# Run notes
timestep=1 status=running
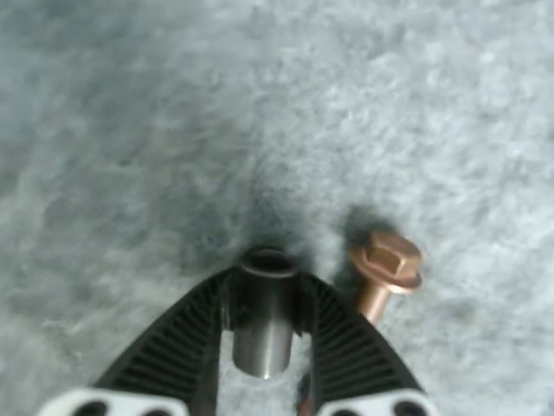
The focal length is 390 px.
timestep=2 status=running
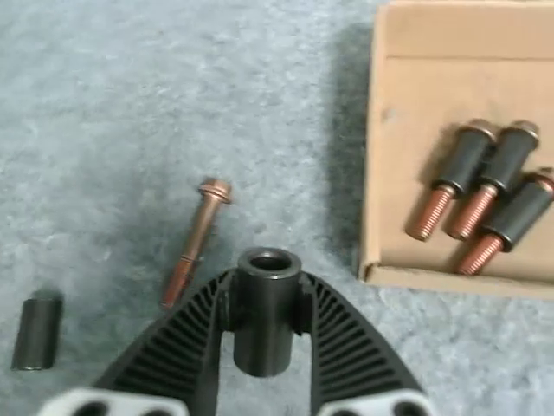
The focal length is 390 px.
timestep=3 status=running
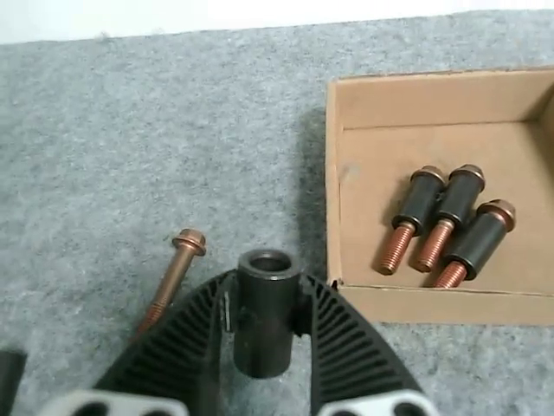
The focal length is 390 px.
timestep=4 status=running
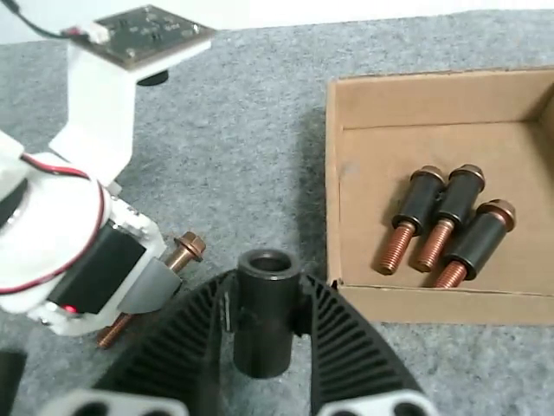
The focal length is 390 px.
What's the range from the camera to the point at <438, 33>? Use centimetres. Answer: 37.6 cm.
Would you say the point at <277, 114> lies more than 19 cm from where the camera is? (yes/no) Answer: Yes.
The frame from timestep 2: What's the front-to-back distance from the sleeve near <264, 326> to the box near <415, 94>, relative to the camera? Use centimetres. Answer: 13.4 cm.
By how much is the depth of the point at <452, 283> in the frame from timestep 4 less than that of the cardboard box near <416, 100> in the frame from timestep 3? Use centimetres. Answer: 7.7 cm.
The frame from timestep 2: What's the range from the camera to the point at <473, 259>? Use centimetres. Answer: 19.3 cm.
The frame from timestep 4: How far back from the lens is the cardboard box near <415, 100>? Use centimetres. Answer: 27.1 cm.
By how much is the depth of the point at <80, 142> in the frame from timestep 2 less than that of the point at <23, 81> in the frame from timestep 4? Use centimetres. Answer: 14.2 cm.
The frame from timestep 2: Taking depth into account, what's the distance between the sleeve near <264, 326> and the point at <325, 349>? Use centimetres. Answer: 2.5 cm.
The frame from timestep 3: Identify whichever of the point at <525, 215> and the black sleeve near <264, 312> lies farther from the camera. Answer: The point at <525, 215>.
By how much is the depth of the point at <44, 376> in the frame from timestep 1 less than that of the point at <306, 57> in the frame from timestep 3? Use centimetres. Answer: 23.2 cm.
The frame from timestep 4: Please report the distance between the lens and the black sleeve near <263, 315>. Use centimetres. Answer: 11.1 cm.
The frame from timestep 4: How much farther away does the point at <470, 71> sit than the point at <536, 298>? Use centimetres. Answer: 9.5 cm.
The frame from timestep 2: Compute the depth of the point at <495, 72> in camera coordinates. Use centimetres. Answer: 24.5 cm.
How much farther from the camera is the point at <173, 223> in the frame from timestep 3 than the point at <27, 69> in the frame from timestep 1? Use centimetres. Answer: 14.6 cm.
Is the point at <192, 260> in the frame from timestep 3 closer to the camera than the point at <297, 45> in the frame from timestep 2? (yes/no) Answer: Yes.
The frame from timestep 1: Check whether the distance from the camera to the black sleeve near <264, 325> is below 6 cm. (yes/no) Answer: No.
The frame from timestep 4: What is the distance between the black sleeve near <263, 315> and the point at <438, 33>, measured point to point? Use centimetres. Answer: 36.4 cm.
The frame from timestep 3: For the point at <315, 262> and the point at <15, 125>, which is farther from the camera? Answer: The point at <15, 125>.
